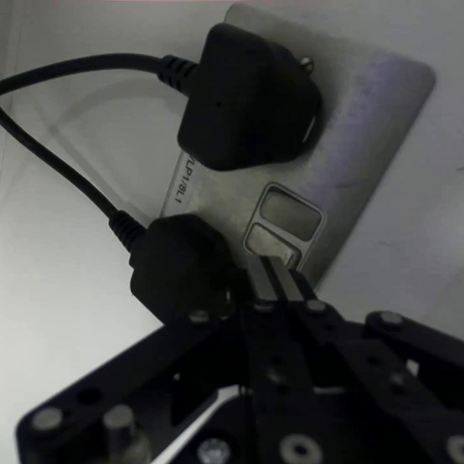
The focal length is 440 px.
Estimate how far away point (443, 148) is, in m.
0.138
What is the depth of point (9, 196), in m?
0.329
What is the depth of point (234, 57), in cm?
15.4
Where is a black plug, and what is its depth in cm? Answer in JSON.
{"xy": [253, 105], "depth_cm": 15.3}
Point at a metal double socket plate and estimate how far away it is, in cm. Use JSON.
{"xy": [282, 208], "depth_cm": 17.8}
